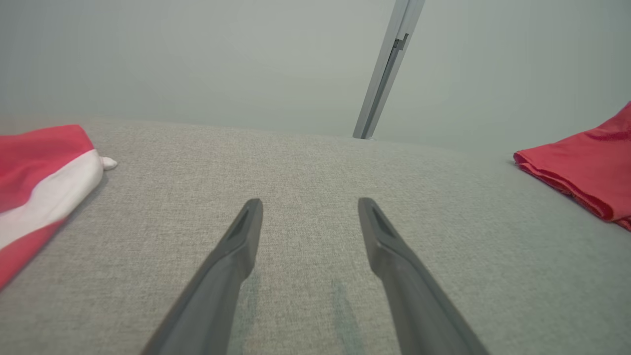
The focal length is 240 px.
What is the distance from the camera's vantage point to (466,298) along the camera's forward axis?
5.74 inches

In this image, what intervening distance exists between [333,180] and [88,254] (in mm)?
175

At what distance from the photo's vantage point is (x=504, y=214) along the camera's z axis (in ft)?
0.773

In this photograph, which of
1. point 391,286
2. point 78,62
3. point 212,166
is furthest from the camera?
point 78,62

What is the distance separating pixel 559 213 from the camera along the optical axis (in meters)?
0.266

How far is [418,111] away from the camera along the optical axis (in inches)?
27.55

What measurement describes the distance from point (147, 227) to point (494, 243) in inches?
9.91

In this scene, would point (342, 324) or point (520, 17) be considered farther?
point (520, 17)

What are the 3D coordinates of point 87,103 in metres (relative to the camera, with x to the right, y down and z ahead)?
(-0.468, -0.142, 0.483)

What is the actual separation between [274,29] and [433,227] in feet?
1.584

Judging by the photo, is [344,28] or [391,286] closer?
[391,286]

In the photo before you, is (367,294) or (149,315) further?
(367,294)

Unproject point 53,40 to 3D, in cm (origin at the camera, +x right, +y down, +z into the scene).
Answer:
(-47.3, -24.0, 41.0)

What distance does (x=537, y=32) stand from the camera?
619 mm

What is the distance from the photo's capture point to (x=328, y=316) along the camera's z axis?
122mm

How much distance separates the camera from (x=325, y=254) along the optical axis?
15.3cm

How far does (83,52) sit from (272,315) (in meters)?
0.598

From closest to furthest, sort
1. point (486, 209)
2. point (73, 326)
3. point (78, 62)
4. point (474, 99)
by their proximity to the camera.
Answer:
1. point (73, 326)
2. point (486, 209)
3. point (78, 62)
4. point (474, 99)

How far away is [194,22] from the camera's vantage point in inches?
17.90

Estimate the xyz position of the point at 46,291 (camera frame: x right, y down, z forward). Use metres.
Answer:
(-0.123, 0.054, 0.104)

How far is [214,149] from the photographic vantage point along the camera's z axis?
0.798ft

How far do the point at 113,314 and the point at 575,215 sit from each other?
42.9cm

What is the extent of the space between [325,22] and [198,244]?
520 millimetres
